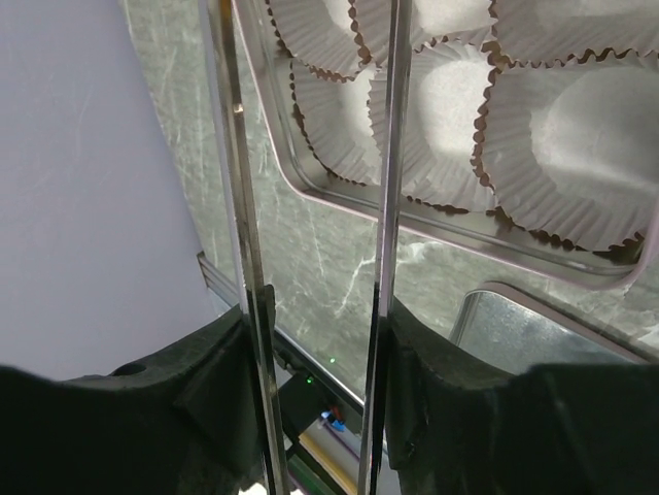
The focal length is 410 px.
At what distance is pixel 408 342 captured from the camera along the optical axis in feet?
0.299

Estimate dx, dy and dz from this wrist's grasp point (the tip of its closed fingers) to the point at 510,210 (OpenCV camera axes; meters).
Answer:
(0.080, -0.033, 0.024)

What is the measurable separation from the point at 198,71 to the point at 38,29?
0.178 m

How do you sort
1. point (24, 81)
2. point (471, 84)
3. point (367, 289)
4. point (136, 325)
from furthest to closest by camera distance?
point (136, 325)
point (24, 81)
point (367, 289)
point (471, 84)

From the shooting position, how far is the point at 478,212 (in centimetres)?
18.6

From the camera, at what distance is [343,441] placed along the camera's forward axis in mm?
595

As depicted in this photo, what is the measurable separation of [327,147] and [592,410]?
0.771 ft

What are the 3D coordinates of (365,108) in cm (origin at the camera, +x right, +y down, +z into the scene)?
(1.6, -7.8, 23.0)

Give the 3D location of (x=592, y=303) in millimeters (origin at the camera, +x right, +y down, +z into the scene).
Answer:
(127, 29, 198)

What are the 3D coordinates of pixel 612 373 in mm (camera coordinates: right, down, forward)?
(23, 11, 33)

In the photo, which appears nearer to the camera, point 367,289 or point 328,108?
point 328,108

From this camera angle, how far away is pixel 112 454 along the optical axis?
5.2cm

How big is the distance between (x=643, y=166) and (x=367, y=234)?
185mm

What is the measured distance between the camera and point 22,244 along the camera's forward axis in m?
0.473

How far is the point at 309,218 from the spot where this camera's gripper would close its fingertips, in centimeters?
21.1

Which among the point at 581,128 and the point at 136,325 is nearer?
the point at 581,128

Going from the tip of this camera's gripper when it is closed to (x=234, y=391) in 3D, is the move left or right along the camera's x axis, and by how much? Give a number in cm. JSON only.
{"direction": "left", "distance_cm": 1.9}

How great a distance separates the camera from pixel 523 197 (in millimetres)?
172

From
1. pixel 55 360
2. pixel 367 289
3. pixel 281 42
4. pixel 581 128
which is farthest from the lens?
pixel 55 360

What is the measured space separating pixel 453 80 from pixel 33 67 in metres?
0.437

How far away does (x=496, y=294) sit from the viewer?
0.782ft

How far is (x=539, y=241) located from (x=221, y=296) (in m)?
0.600

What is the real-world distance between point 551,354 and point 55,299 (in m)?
0.580

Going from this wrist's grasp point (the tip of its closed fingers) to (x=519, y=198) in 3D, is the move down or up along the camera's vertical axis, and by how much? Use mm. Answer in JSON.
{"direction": "up", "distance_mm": 38}

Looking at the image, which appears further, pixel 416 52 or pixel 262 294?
pixel 416 52

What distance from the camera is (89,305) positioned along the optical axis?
56.9cm

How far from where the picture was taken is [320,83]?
0.233 m
